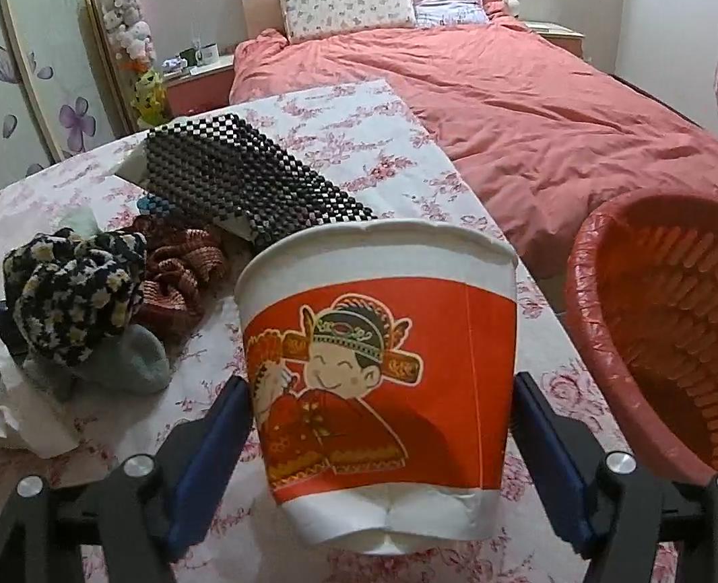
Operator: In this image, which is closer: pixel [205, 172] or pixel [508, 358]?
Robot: pixel [508, 358]
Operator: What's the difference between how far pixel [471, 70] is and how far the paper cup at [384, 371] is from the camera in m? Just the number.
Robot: 1.161
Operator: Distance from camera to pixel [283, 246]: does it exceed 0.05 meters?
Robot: Yes.
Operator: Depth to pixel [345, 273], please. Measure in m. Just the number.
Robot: 0.102
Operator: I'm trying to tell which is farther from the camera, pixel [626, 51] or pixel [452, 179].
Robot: pixel [626, 51]
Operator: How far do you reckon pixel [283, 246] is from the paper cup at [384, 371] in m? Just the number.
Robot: 0.045
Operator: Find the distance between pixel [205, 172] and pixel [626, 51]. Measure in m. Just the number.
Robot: 3.231
